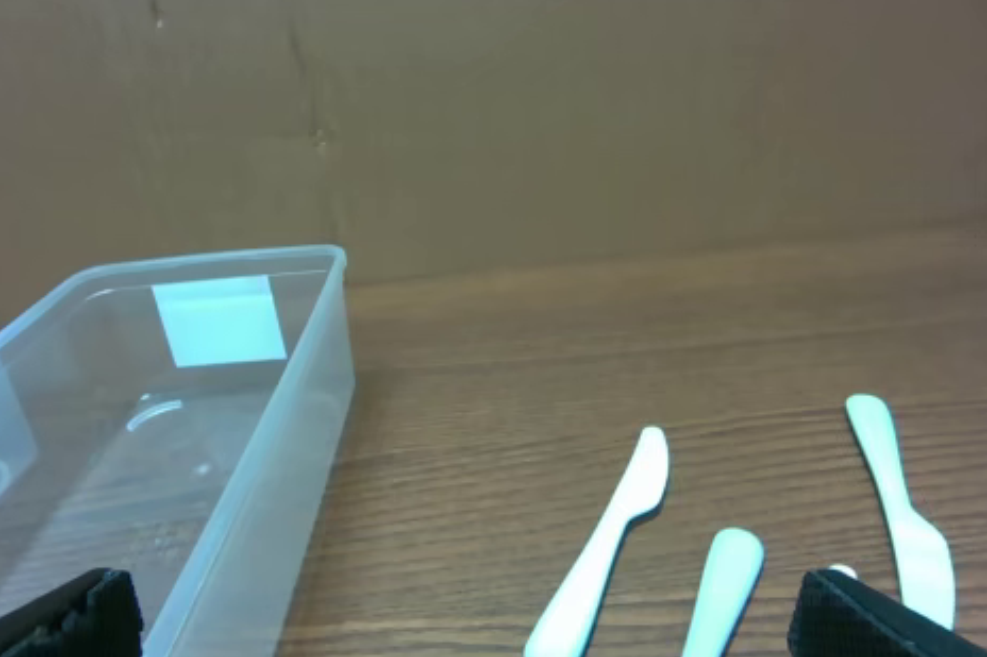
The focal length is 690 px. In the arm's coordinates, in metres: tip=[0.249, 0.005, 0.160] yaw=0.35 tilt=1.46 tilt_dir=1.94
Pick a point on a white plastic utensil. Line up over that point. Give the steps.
White plastic utensil: pixel (558, 638)
Where the gripper would land: below the image
Gap right in the image ≈ 0.022 m
Gap up in the image ≈ 0.120 m
Image right, in the arm's axes = (cos(yaw), sin(yaw)) = (cos(0.35), sin(0.35)) = (0.939, 0.343)
Image up, in the arm's axes = (-sin(yaw), cos(yaw)) = (-0.343, 0.939)
Move = gap right × image right + gap up × image up = 0.022 × (0.939, 0.343) + 0.120 × (-0.343, 0.939) = (-0.021, 0.120) m
Target = tip + move = (0.249, 0.005) + (-0.021, 0.120) = (0.228, 0.125) m
Length of the move = √((-0.021)² + 0.120²) = 0.122 m
Lined up before moving (within 0.02 m)? 0.122 ≥ 0.02, so no
